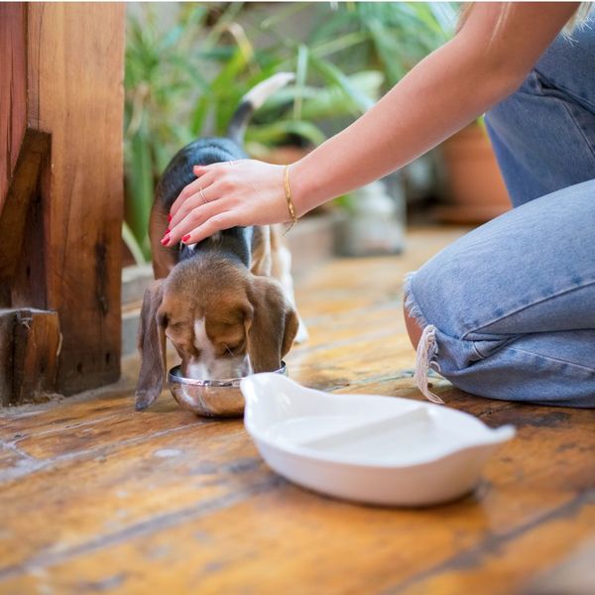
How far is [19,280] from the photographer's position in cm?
230

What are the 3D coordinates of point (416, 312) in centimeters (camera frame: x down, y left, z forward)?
(4, -30, 213)

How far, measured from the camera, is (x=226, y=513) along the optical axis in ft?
4.67

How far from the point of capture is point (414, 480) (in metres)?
1.34

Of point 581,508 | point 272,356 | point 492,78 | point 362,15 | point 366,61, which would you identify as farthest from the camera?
point 366,61

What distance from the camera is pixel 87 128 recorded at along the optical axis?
2248 mm

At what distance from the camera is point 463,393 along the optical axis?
212 centimetres

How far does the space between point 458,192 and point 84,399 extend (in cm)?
538

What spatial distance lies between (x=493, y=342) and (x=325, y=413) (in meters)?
0.48

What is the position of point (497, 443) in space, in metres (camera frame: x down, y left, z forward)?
(0.22, -0.30, 1.29)

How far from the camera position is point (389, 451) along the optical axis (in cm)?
150

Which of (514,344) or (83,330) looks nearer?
(514,344)

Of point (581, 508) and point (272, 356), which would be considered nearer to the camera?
point (581, 508)

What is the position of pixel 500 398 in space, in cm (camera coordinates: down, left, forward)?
(24, -48, 204)

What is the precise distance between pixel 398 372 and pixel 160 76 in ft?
6.97

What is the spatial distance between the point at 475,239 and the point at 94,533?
44.7 inches

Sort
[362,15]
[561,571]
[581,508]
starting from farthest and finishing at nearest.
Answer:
[362,15] → [581,508] → [561,571]

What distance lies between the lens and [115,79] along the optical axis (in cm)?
231

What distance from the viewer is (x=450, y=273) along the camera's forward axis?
203cm

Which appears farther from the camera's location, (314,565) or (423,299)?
(423,299)

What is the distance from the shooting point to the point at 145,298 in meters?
2.19

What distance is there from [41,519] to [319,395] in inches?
22.7

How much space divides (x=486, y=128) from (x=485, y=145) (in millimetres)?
4333
